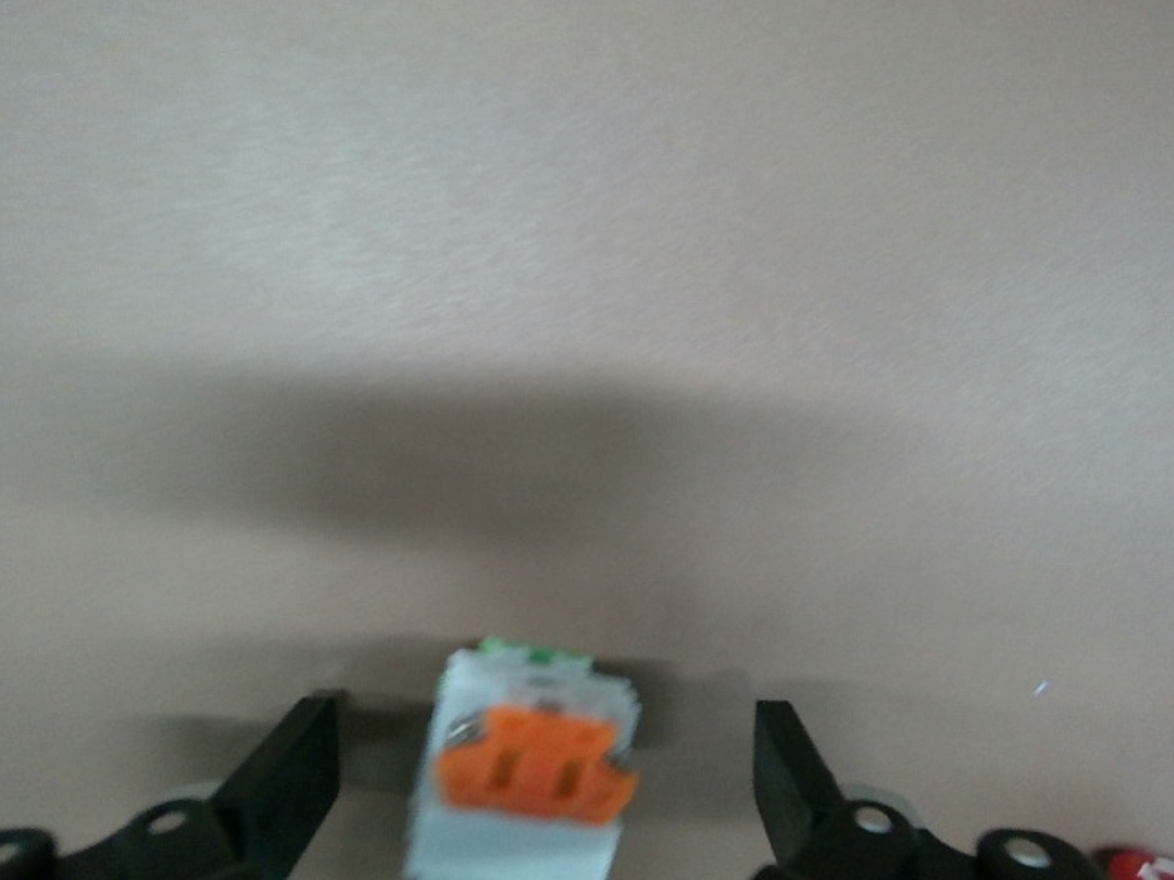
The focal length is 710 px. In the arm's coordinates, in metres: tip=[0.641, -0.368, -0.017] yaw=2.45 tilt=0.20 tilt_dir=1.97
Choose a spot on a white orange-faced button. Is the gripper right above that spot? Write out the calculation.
White orange-faced button: at (529, 781)
Spot straight below the gripper: (548, 716)
Offset right in the image ≈ -0.007 m
Offset up in the image ≈ 0.004 m
Image right, in the arm's axes = (cos(yaw), sin(yaw)) = (cos(2.45), sin(2.45)) = (-0.770, 0.638)
Image up, in the arm's axes = (-sin(yaw), cos(yaw)) = (-0.638, -0.770)
Move = offset right × image right + offset up × image up = -0.007 × (-0.770, 0.638) + 0.004 × (-0.638, -0.770) = (0.003, -0.008) m
New position = tip + move = (0.641, -0.368) + (0.003, -0.008) = (0.644, -0.376) m
Length of the move = √(0.003² + (-0.008)²) = 0.009 m
Lined up (within 0.02 m)? 0.009 < 0.02, so yes
